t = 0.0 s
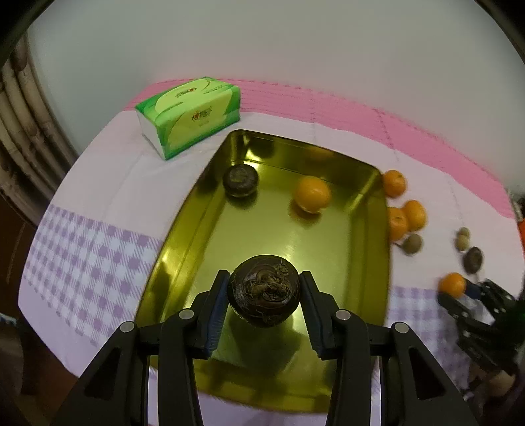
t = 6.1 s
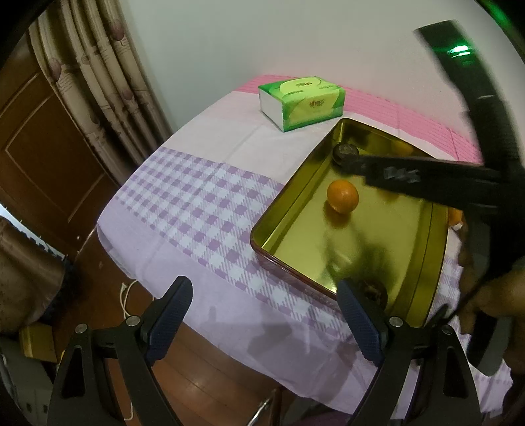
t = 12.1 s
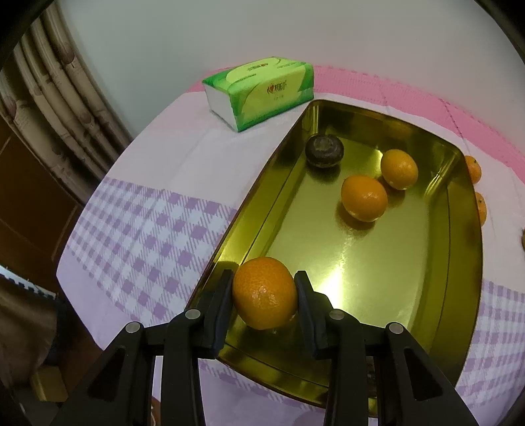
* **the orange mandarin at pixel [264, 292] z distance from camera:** 95 mm
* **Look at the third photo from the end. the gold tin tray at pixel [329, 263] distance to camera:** 187 mm
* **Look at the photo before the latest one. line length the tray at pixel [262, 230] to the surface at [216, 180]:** 125 mm
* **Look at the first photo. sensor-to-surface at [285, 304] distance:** 93 mm
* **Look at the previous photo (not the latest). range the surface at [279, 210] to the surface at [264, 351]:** 141 mm
